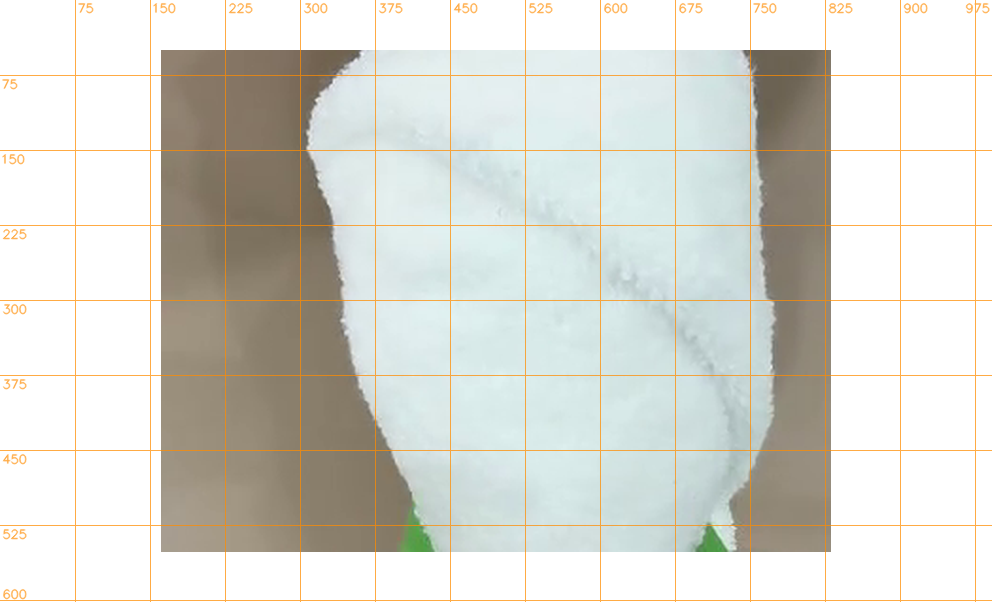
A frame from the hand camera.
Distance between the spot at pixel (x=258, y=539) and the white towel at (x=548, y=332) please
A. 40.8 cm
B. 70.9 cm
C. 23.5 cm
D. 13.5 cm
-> D.
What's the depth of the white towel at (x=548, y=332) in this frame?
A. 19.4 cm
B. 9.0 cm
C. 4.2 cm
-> B.
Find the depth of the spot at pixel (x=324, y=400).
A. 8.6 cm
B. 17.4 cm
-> B.
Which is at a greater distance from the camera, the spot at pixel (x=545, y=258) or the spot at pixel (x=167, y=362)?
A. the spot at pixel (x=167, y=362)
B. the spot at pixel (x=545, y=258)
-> A.
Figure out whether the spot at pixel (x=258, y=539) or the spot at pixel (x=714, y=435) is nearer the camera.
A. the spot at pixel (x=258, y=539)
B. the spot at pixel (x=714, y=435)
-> B.
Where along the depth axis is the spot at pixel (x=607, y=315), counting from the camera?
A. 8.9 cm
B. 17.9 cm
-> A.
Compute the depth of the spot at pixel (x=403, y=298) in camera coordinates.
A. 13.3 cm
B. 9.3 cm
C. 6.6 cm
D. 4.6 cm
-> B.
